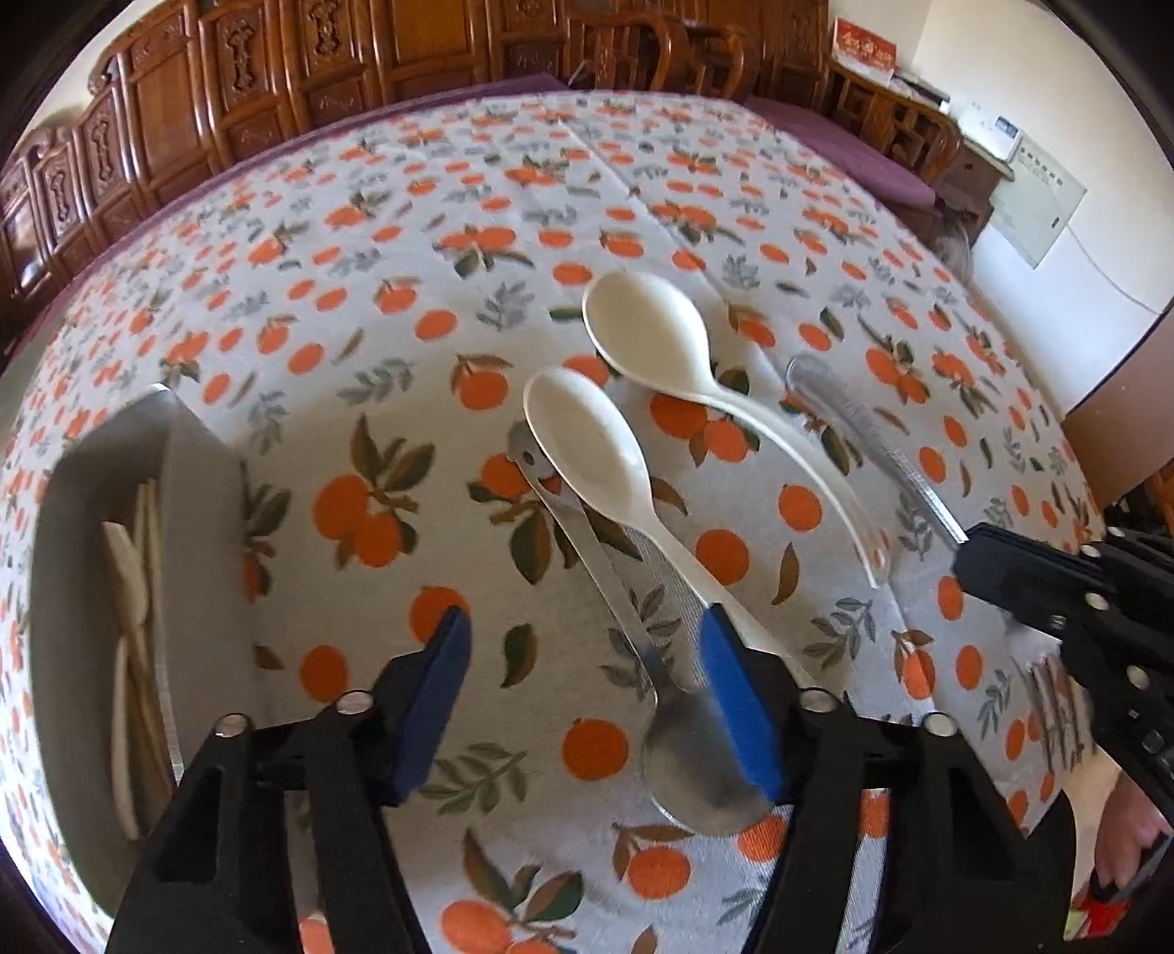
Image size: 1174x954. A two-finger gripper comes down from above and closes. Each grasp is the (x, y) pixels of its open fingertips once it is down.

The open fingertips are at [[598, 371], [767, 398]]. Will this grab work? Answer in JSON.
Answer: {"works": false, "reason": "slips"}

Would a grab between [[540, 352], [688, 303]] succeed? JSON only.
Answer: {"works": true}

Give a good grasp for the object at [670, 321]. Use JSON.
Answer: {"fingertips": [[569, 310], [747, 392]]}

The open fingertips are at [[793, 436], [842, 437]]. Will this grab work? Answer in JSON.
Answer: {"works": true}

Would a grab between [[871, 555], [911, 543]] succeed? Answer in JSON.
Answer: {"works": false, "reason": "off_balance"}

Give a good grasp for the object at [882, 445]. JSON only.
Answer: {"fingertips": [[799, 440], [839, 437]]}

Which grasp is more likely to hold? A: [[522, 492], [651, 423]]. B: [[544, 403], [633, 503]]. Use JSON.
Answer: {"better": "A", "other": "finger_hits_object"}

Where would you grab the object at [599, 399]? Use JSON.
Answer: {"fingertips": [[525, 488], [641, 417]]}

